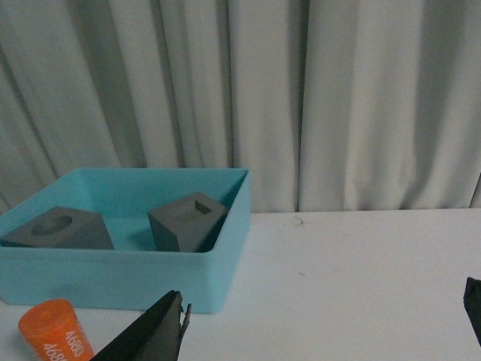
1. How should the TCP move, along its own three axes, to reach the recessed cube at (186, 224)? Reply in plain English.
Using the gripper's own axes, the move from the fingertips to the recessed cube at (186, 224) is 13.9cm to the left, 18.1cm down and 33.1cm forward.
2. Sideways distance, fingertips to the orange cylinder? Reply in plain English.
Compared with the fingertips, the orange cylinder sits off to the side by 23.0cm to the left.
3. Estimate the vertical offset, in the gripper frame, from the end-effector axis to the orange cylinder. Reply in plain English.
Relative to where the jaws point in the wrist view, the orange cylinder is 18.9cm down.
